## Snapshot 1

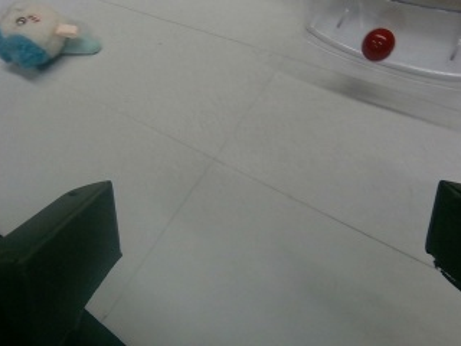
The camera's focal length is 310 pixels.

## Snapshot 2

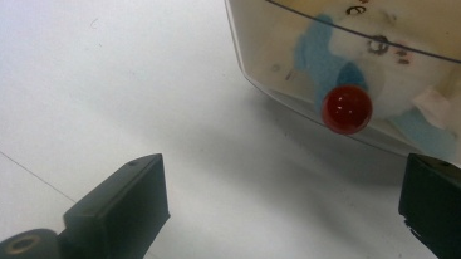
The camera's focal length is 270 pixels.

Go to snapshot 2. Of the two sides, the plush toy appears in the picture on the right.
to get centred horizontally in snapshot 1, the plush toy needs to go right.
